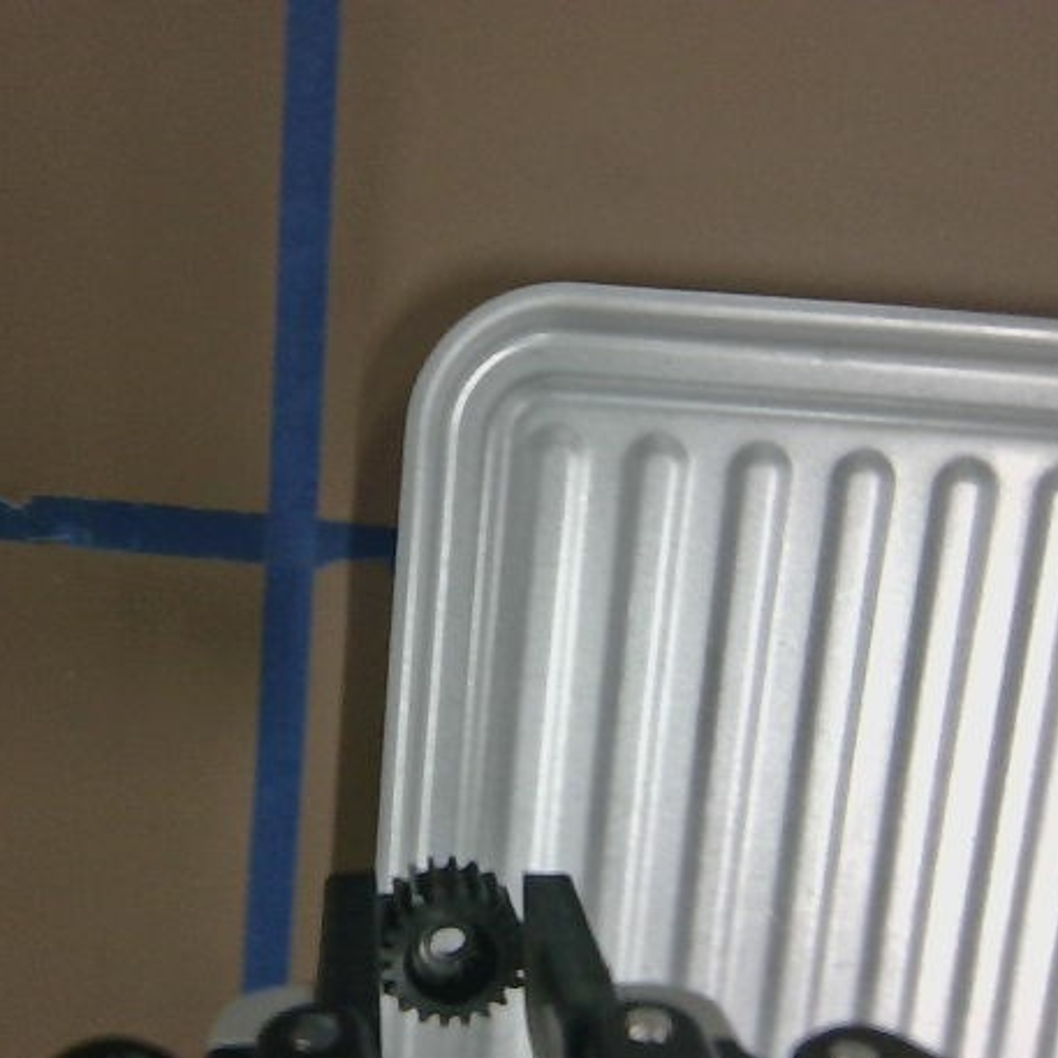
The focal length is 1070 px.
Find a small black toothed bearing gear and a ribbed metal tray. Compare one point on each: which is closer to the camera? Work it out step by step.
Small black toothed bearing gear: at (450, 927), depth ≈ 15.5 cm
Ribbed metal tray: at (748, 649), depth ≈ 21.4 cm
Depths: 15.5 < 21.4
Closer: small black toothed bearing gear
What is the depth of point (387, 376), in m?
0.208
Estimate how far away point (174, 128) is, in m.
0.201
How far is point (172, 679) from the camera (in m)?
0.218
